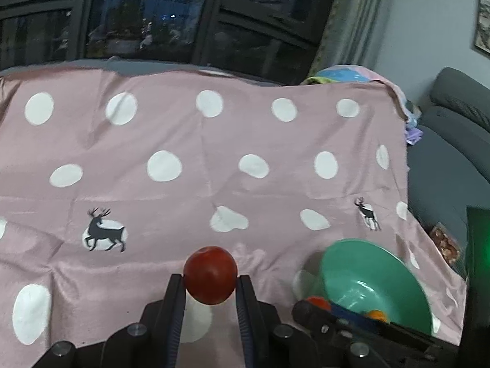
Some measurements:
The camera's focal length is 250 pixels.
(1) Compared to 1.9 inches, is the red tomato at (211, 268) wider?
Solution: Nope.
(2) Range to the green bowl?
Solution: 13.9 inches, roughly.
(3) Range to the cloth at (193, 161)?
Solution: Depth: 19.3 inches.
